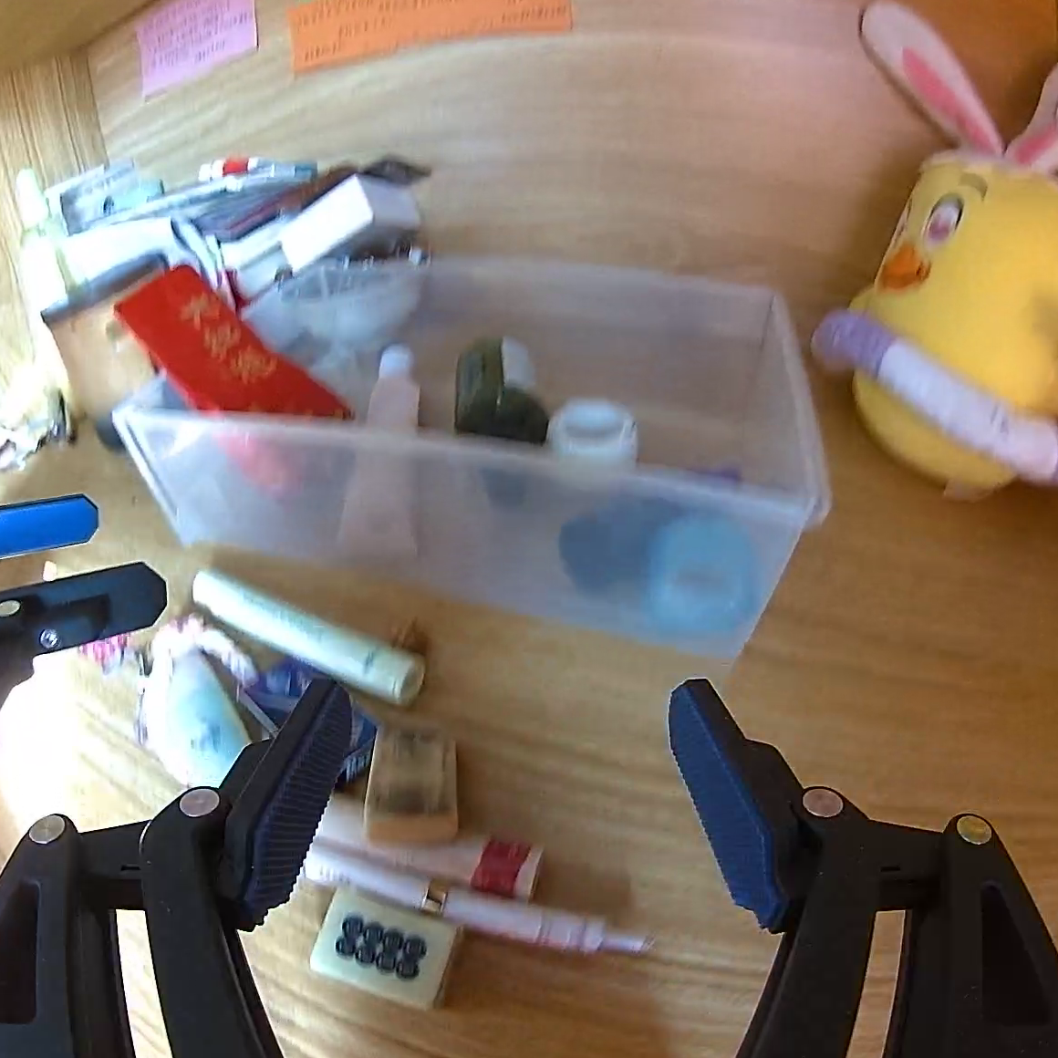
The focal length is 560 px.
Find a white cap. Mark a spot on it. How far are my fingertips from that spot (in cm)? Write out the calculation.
Where the fingertips would meet: pixel (511, 704), depth ≈ 12.9 cm
White cap: pixel (596, 432), depth ≈ 23.0 cm
Ahead = object depth − fingertip depth = 23.0 − 12.9 = 10.1 cm
Right of the fingertips ≈ 3.6 cm
Down from the fingertips ≈ -8.5 cm
Distance = √(ahead² + right² + down²) = √(10.1² + 3.6² + (-8.5)²) = 13.7 cm
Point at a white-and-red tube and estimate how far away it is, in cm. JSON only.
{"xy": [463, 861], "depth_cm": 12.8}
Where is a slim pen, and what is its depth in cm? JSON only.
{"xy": [536, 925], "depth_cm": 11.6}
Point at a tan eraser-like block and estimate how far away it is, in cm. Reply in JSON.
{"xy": [413, 783], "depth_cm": 13.8}
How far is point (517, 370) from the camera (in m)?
0.239
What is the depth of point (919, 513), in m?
0.219
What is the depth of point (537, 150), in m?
0.298
